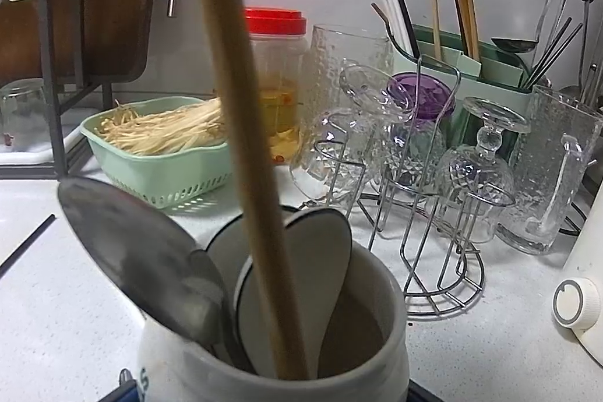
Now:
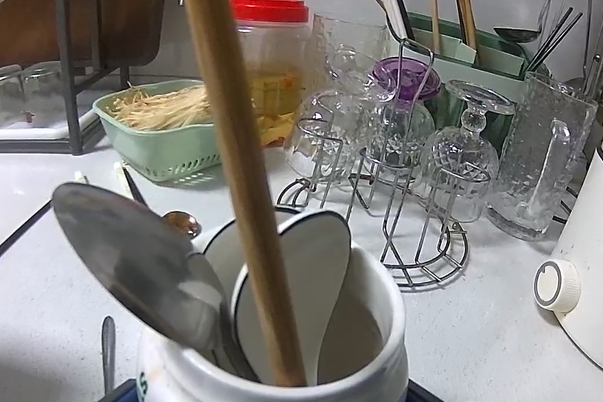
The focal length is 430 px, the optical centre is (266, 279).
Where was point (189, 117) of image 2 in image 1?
[190, 139]
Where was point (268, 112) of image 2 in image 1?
[269, 129]
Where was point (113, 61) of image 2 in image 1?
[98, 77]
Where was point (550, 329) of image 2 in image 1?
[570, 346]
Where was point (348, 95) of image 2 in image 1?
[365, 114]
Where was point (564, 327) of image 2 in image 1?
[583, 343]
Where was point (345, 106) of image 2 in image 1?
[359, 126]
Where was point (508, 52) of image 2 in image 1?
[507, 62]
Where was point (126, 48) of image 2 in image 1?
[113, 62]
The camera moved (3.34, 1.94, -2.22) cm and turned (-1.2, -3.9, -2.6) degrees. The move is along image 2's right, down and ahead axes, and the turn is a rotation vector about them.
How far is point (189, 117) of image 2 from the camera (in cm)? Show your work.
Match in image 1: (190, 139)
Lens distortion: too large to triangulate
Depth by eye ≈ 34.8 cm
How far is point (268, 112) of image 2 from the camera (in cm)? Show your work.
Match in image 1: (269, 129)
Lens distortion: too large to triangulate
Depth by eye ≈ 44.7 cm
